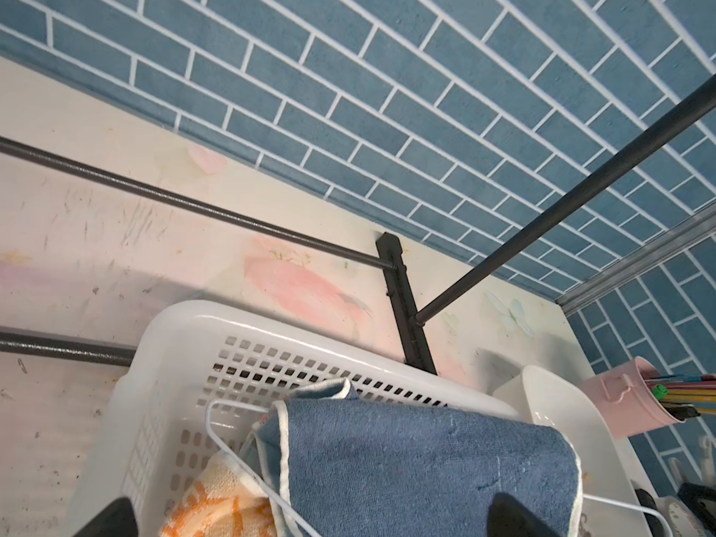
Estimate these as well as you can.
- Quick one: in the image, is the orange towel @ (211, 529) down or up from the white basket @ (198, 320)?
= down
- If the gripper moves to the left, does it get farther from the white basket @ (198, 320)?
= No.
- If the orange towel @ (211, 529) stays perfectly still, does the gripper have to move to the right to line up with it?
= No.
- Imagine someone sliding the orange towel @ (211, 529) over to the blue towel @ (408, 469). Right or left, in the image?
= right
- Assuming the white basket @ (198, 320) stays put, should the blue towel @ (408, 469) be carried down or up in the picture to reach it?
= up
